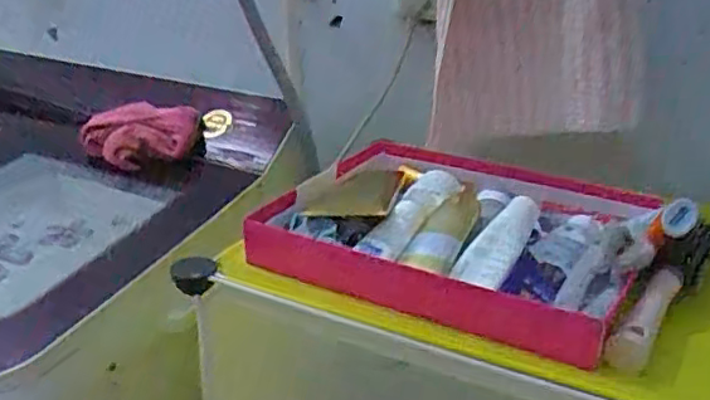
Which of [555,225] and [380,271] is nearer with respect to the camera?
[380,271]

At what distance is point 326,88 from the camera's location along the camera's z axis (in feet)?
3.85

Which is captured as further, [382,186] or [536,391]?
[382,186]

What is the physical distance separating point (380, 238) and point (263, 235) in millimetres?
97

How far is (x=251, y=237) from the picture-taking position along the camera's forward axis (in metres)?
0.60

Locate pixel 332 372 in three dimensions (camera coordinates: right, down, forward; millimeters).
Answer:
(-17, 131, 540)

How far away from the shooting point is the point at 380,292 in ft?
1.76

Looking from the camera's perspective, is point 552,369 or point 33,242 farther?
point 33,242

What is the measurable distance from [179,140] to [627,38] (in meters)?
0.51

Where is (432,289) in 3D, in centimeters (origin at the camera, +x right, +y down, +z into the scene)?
(5.5, 6.5, 51.3)

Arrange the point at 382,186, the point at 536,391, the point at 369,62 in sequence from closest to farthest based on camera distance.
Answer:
the point at 536,391 < the point at 382,186 < the point at 369,62

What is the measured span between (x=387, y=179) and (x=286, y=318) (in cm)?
21.9

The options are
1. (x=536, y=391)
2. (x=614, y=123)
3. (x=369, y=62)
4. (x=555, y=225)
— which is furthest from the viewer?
(x=369, y=62)

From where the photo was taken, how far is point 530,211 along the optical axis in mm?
592

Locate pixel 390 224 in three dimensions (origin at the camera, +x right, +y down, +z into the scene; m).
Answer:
(0.029, 0.020, 0.582)

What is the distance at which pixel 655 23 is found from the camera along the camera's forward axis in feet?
2.22

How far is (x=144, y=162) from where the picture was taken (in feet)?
2.80

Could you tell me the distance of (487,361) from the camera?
464mm

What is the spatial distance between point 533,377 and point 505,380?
0.02 m

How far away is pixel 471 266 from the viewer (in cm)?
54.7

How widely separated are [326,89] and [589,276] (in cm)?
72.2

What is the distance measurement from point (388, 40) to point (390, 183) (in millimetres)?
344

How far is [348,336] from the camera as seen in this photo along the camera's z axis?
0.52 m
